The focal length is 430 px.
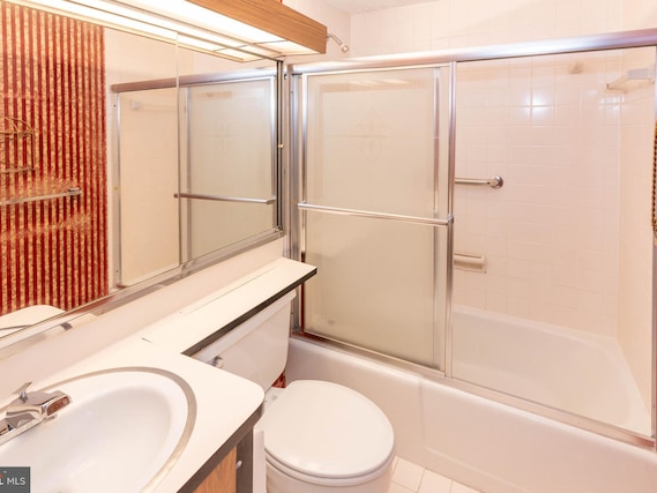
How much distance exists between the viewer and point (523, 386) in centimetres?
235

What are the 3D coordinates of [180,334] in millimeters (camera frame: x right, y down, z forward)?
(-434, 257, 1240)

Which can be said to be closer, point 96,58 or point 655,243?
point 96,58

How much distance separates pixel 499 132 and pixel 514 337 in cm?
121

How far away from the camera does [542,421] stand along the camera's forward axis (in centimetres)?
160

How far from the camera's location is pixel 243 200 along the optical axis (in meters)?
1.86

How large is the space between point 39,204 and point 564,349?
250 cm

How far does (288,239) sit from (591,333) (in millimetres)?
1740

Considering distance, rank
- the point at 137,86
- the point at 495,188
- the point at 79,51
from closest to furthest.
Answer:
1. the point at 79,51
2. the point at 137,86
3. the point at 495,188

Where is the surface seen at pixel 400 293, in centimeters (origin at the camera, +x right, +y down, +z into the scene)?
(33, 22, 196)

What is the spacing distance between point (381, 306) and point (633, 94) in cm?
150

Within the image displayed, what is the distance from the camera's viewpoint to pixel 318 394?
1.59m

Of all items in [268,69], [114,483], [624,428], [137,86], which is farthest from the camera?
[268,69]

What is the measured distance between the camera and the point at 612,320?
2.31 meters

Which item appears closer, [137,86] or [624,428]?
[137,86]

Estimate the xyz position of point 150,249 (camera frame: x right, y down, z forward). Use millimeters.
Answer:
(-560, 11, 1330)

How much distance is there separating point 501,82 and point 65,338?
2.47 metres

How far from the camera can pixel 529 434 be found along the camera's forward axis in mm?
1624

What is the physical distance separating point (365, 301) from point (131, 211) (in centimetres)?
115

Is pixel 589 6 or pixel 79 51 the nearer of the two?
pixel 79 51

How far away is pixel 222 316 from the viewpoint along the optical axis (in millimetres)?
1364

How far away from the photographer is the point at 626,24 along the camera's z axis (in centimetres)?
205

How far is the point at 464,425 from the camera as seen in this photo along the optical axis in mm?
1747
